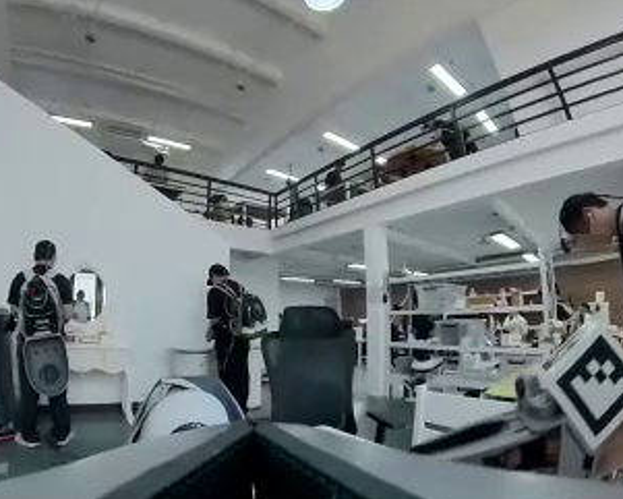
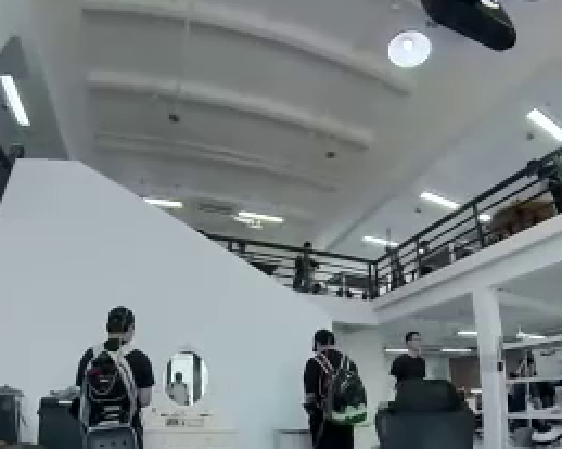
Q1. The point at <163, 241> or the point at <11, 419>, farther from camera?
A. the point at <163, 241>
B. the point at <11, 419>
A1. A.

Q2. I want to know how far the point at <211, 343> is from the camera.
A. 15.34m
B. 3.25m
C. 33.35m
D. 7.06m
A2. B.

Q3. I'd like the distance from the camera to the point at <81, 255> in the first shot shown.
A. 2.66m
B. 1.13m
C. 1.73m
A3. A.

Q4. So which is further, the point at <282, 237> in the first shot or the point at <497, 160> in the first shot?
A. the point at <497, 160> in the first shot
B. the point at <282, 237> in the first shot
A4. B.

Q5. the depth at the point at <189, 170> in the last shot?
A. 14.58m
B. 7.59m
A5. B.

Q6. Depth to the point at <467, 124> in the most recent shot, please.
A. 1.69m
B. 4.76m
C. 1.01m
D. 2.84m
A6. B.

